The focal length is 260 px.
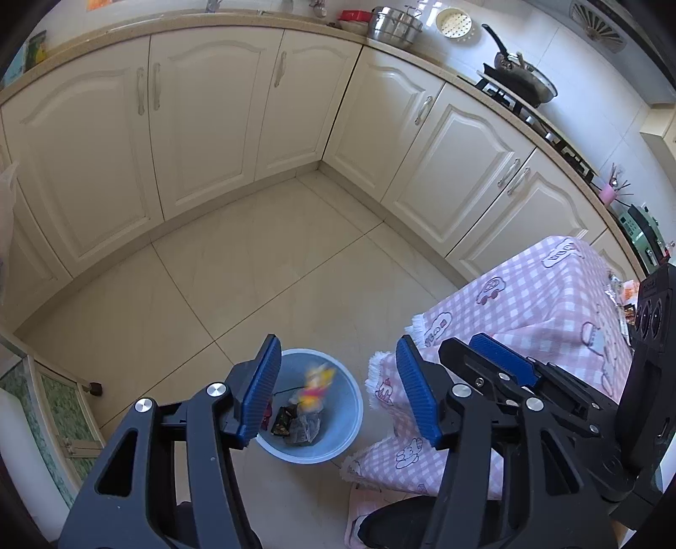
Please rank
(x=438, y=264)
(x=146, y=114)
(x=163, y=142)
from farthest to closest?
1. (x=438, y=264)
2. (x=163, y=142)
3. (x=146, y=114)

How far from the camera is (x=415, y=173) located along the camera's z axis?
1.034 metres

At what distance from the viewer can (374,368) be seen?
0.466 meters

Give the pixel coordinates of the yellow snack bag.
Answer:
[316, 387]

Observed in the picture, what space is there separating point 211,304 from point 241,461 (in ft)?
1.659

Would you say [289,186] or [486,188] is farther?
[289,186]

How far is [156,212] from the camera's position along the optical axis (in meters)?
0.742

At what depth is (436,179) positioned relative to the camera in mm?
983

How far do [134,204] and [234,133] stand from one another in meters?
0.424

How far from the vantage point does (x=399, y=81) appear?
82.5 cm

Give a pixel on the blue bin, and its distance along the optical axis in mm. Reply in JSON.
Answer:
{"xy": [350, 427], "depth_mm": 490}

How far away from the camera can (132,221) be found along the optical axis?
2.205 feet

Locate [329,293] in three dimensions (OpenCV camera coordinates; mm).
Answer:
(-28, 69, 963)

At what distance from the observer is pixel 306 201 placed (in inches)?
47.71

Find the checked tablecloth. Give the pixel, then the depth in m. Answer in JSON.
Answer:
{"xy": [549, 304], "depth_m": 0.233}

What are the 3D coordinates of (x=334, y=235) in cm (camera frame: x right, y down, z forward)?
(-1.3, -17.2, 113.8)

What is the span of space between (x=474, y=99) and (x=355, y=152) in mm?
631

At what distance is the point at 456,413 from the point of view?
6.7 centimetres

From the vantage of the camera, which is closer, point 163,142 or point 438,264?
point 163,142

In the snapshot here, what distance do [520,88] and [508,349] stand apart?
3.757 ft
